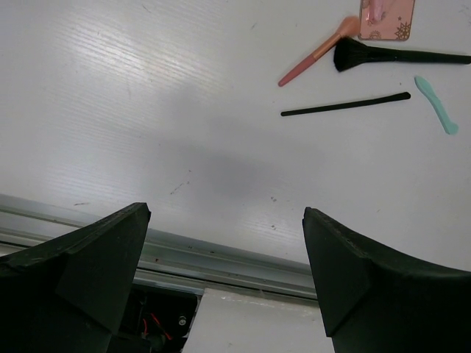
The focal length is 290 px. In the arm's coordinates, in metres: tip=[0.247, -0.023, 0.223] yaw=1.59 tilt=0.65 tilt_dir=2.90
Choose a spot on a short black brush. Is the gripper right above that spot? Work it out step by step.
Short black brush: at (352, 53)
Going straight down, the gripper lands at: (198, 147)
Gap right in the image ≈ 0.186 m
Gap up in the image ≈ 0.113 m
Image right, in the arm's axes = (cos(yaw), sin(yaw)) = (cos(1.59), sin(1.59)) = (-0.019, 1.000)
Image up, in the arm's axes = (-sin(yaw), cos(yaw)) = (-1.000, -0.019)
Move = gap right × image right + gap up × image up = 0.186 × (-0.019, 1.000) + 0.113 × (-1.000, -0.019) = (-0.117, 0.184) m
Goal = tip + move = (0.247, -0.023) + (-0.117, 0.184) = (0.130, 0.161) m
Distance to move = √((-0.117)² + 0.184²) = 0.218 m
Lined up (within 0.02 m)? 0.218 ≥ 0.02, so no
